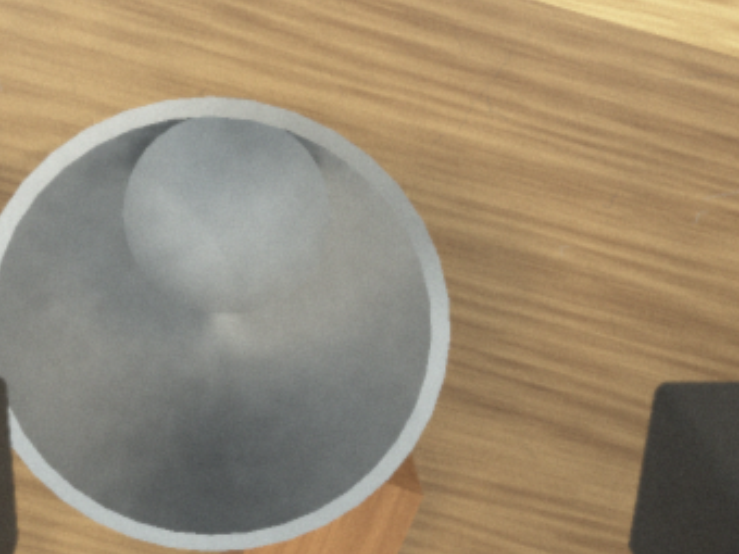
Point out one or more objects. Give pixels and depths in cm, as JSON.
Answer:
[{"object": "cup", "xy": [211, 322], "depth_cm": 27.2}]

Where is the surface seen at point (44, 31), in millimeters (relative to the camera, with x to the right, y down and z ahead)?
(-74, -56, 258)

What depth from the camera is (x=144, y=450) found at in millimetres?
216

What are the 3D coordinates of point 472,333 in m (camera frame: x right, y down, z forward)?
(0.025, 0.013, 0.288)

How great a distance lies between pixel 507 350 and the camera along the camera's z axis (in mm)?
290

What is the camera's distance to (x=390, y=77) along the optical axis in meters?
0.268

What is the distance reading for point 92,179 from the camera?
0.221 meters

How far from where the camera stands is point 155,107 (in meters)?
0.178

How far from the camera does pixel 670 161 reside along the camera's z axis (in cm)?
28.0

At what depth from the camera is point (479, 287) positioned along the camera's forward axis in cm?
28.4

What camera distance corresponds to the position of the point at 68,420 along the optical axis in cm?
20.6
